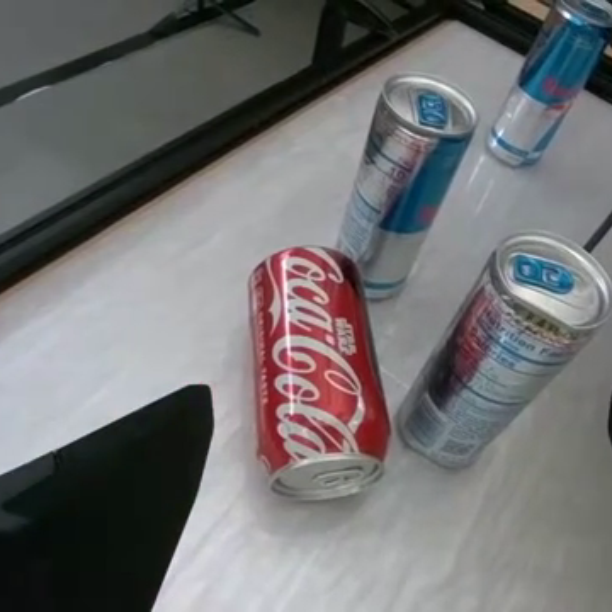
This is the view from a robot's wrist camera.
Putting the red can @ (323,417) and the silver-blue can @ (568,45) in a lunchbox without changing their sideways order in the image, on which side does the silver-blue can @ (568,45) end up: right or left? right
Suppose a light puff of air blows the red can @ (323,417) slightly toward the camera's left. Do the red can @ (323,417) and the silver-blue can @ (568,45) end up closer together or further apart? further apart
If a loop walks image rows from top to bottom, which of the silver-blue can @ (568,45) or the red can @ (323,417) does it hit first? the silver-blue can
